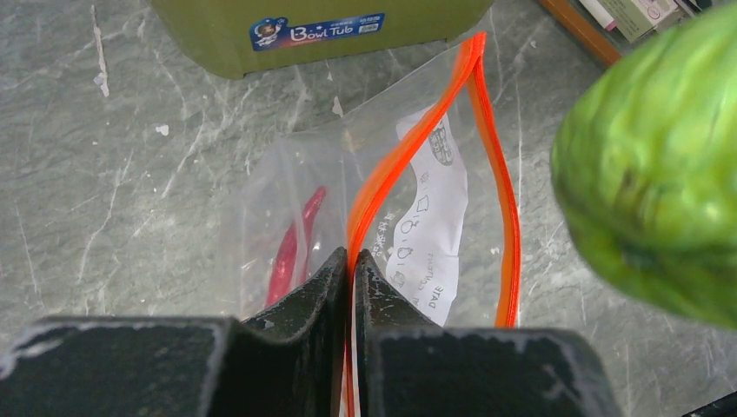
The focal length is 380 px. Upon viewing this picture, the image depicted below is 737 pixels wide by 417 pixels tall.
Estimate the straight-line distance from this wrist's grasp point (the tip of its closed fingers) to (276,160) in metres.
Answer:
0.262

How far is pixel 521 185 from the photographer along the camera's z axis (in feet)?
1.384

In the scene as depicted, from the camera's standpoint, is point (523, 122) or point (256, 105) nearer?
point (256, 105)

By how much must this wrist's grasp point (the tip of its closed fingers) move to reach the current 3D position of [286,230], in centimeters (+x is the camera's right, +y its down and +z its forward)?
(-7.5, 0.2, 22.5)

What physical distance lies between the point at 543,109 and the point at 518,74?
0.052 meters

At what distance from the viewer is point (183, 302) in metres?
0.346

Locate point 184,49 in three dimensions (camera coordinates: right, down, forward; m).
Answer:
(-0.171, -0.152, 0.349)

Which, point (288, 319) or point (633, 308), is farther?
point (633, 308)

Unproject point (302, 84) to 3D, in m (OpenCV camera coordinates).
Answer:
(-0.071, -0.137, 0.406)

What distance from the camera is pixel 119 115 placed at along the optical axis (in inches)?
14.61

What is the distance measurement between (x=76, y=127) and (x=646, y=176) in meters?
0.453

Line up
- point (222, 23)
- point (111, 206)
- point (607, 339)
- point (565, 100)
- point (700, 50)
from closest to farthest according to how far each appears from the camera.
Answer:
point (700, 50) < point (222, 23) < point (111, 206) < point (607, 339) < point (565, 100)

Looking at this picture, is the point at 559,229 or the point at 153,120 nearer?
the point at 153,120

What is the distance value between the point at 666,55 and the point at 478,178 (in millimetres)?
353

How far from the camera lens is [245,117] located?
390mm

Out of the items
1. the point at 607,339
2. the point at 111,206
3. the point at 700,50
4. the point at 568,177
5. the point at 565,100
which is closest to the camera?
the point at 700,50

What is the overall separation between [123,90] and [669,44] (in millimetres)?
441

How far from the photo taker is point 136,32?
390mm

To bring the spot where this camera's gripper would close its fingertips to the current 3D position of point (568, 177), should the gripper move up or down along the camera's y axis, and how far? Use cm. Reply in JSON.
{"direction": "up", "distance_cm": 2.5}

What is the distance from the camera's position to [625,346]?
40.2 centimetres

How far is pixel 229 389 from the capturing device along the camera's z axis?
0.107 ft

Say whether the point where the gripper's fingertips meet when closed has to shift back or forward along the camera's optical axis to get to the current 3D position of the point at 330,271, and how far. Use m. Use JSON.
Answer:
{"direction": "back", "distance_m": 0.036}

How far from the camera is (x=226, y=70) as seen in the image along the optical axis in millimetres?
373

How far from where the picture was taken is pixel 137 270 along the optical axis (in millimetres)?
346

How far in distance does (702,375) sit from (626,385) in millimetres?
95

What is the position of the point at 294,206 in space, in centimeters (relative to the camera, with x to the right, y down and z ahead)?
(-7.4, -0.5, 38.1)

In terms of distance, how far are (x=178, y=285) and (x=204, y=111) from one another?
6.92 inches
